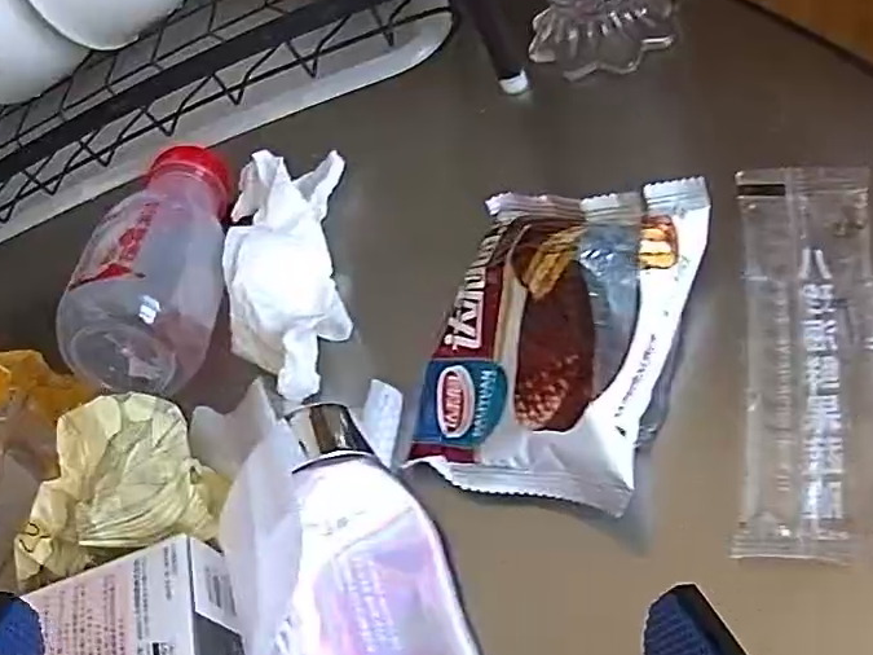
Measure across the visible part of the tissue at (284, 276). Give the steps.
Actual size ≈ 4.2 cm
Edges: (226, 280), (333, 274)
Apparent size = sqrt((333 - 226)^2 + (280 - 274)^2) = 107 px
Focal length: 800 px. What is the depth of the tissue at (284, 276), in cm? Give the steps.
Distance = focal length * actual size / apparent size = 800 * 4.2 / 107 = 31.4 cm
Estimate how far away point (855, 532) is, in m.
0.18
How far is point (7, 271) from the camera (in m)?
0.45
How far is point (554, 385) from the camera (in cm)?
21.5
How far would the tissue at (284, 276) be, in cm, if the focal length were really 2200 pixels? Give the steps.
Distance = focal length * actual size / apparent size = 2200 * 4.2 / 107 = 86.4 cm
